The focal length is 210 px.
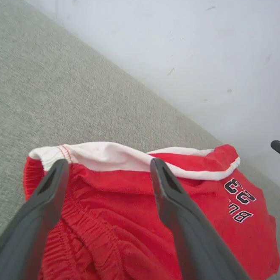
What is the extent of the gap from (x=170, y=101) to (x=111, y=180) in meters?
0.38

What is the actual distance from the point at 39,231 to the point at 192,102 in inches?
18.89

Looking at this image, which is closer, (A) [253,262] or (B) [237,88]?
(A) [253,262]

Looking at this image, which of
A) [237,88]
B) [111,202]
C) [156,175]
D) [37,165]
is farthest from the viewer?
[237,88]

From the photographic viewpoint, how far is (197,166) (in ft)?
0.78

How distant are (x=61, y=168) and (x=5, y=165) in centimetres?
7.4

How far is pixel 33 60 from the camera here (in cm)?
20.8

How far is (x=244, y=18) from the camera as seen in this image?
0.36m

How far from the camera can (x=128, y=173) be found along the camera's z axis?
172 millimetres

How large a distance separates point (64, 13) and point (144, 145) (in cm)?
33.6

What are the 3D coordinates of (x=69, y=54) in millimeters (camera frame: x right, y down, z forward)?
(-89, -109, 254)

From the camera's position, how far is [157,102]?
32.6 cm

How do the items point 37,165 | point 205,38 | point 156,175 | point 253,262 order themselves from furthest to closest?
point 205,38 > point 253,262 > point 37,165 > point 156,175

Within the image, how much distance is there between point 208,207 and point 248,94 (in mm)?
331

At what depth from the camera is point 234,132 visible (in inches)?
21.75

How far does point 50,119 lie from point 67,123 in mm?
15

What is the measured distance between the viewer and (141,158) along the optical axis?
0.564 feet

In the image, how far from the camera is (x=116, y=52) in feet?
1.44

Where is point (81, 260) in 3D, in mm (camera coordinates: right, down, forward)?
(-35, 73, 125)

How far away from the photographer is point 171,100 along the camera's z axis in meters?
0.51

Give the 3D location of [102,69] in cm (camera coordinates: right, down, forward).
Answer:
(-5.2, -9.7, 28.0)

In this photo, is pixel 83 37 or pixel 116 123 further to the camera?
pixel 83 37

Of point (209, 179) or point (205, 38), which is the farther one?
point (205, 38)
